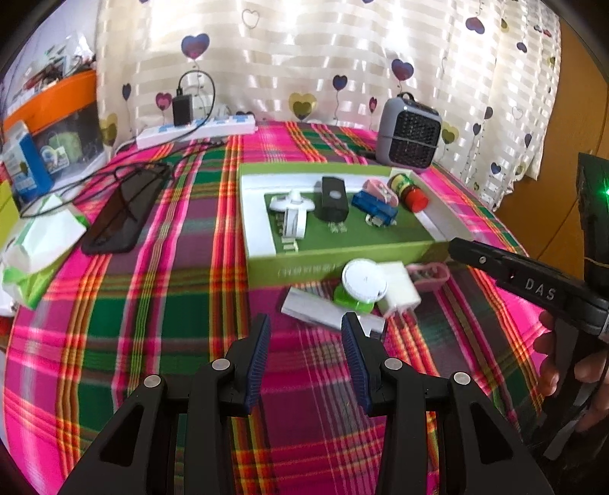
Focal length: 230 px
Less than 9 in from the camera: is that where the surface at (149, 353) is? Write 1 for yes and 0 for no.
1

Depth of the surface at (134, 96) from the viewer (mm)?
roughly 336 mm

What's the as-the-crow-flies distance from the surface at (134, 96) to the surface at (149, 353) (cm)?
roughly 56.9 cm

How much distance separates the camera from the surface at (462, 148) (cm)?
roughly 60.0 cm

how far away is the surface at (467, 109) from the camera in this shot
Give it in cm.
roughly 49.2 cm

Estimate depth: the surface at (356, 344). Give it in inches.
roughly 3.6 in

